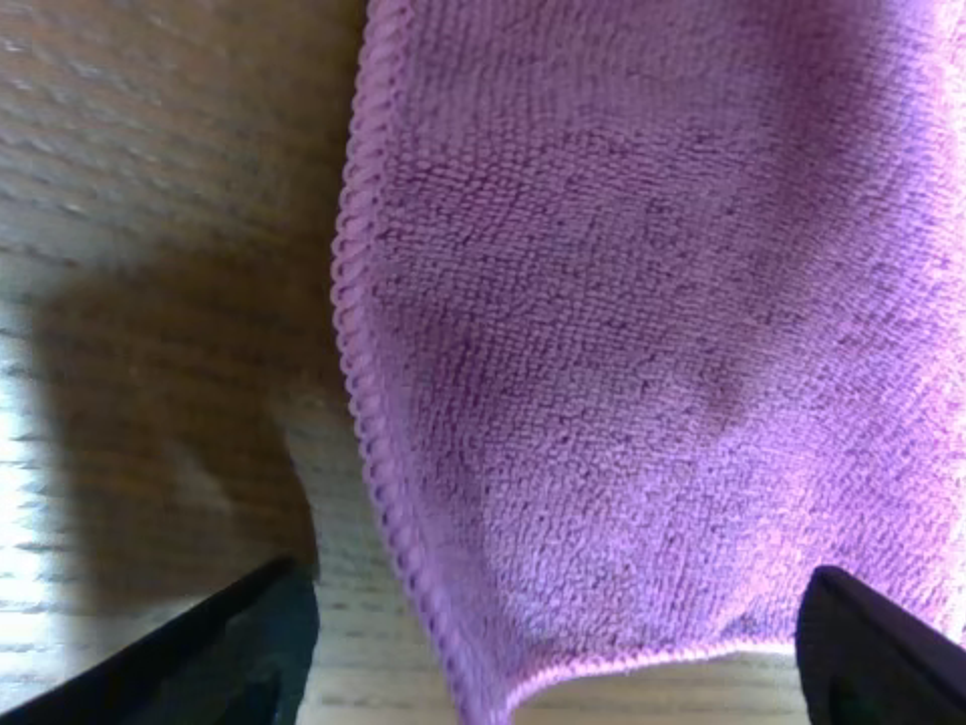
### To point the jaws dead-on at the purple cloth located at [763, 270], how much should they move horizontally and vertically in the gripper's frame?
right 37mm, up 37mm

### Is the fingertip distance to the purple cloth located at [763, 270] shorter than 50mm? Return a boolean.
false

